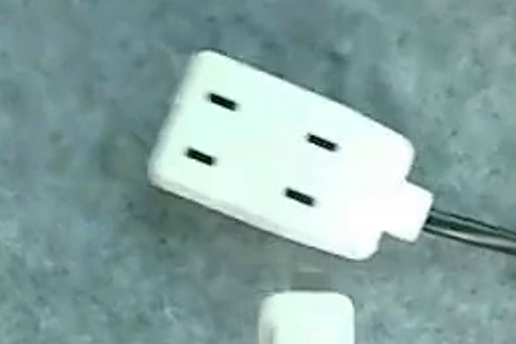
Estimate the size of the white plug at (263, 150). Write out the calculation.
Physical size ≈ 5.6 cm
Edges: (171, 113), (428, 216)
Size in the image = √((428 - 171)² + (216 - 113)²) = 277 px
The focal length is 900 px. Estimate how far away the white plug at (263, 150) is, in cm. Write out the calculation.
Distance from the camera = focal length × physical size / size in the image = 900 × 5.6 / 277 = 18.2 cm
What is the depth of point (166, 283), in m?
0.202
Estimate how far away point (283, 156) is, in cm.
18.0
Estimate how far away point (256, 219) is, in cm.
18.3
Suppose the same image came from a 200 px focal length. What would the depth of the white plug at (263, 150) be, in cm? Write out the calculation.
Distance from the camera = focal length × physical size / size in the image = 200 × 5.6 / 277 = 4.0 cm
